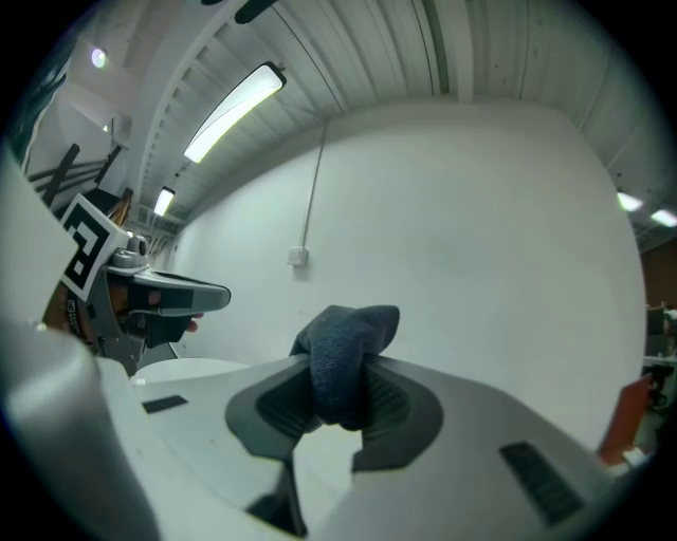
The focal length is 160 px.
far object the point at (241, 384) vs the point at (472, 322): The point at (472, 322).
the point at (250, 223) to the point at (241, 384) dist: 131 centimetres.
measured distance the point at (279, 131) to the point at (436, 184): 148 centimetres.
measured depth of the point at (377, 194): 69 centimetres.
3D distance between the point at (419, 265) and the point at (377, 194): 38 centimetres.
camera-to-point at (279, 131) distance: 115 centimetres.
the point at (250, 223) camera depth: 110 centimetres.
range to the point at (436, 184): 58 centimetres.
